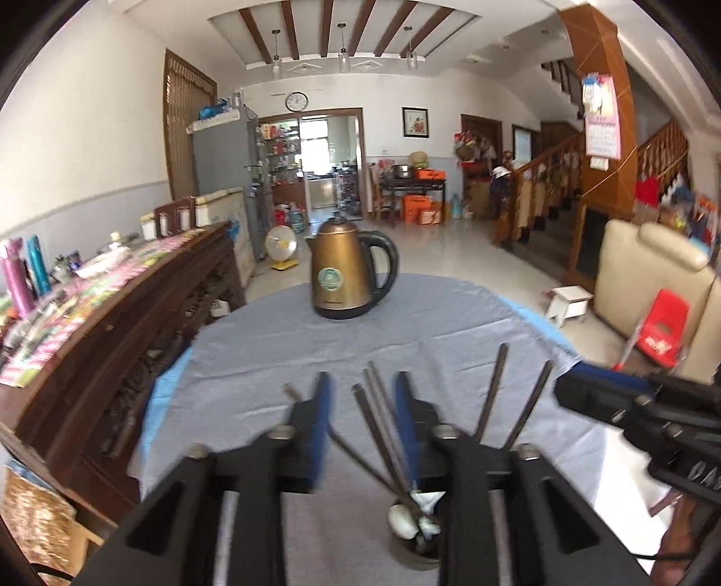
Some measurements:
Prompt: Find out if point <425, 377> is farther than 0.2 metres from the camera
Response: yes

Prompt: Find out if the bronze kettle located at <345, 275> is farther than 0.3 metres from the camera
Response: yes

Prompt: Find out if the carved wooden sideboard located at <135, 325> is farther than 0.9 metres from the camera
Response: no

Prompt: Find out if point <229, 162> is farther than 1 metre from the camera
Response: yes

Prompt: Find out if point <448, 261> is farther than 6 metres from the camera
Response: no

